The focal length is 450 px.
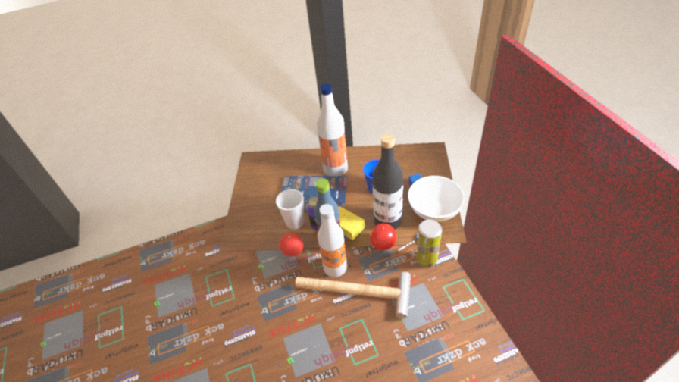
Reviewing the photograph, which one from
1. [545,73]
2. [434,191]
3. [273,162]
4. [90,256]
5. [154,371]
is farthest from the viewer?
[90,256]

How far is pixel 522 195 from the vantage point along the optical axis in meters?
1.401

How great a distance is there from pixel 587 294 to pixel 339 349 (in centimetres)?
72.8

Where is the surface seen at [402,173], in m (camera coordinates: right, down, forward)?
(0.153, -0.042, 1.109)

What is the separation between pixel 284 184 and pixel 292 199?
0.128 meters

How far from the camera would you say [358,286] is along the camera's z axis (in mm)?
1099

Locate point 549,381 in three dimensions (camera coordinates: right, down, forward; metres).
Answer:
(0.746, 0.678, 1.614)

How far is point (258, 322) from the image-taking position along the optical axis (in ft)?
3.552

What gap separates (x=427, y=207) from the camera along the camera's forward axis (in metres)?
1.274

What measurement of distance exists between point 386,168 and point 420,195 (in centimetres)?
24.6

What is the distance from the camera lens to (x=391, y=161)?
1.073 m

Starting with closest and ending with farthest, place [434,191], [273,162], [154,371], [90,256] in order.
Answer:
[154,371], [434,191], [273,162], [90,256]

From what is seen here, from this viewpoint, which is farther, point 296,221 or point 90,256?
point 90,256

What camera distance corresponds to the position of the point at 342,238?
1062mm

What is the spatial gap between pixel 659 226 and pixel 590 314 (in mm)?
414

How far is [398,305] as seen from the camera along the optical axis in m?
1.058

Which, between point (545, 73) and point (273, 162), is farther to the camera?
point (273, 162)

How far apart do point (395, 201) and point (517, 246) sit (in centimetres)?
60.9

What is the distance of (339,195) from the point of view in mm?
1321

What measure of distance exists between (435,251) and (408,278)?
0.093 meters

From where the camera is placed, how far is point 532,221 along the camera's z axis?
54.94 inches

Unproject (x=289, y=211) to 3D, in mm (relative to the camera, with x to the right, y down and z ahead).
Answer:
(-130, 55, 1191)
